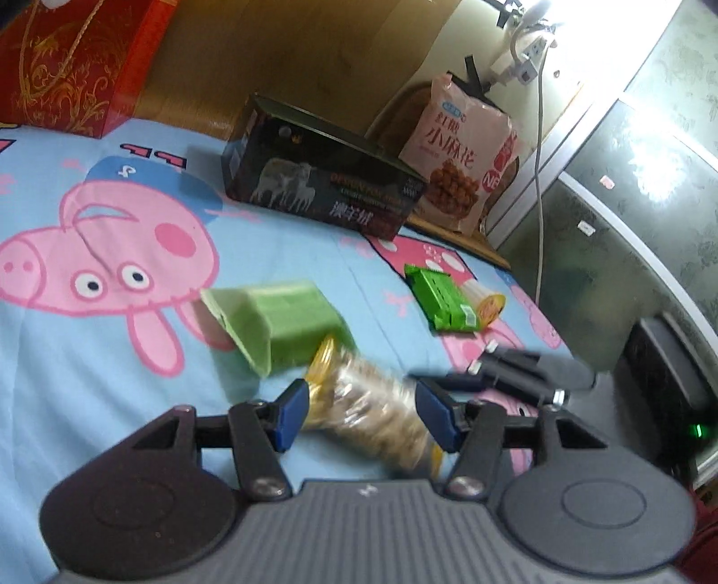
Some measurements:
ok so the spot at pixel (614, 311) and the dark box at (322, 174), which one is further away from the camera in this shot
spot at pixel (614, 311)
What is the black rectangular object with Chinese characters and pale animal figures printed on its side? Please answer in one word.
Box
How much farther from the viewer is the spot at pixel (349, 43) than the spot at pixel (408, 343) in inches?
3.6
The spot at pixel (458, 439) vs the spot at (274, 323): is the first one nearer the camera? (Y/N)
Y
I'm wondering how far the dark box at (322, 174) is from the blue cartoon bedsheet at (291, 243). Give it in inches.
2.9
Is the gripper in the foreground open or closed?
The gripper is open.
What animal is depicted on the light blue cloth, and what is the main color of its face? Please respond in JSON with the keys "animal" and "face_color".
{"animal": "pig", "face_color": "pink"}
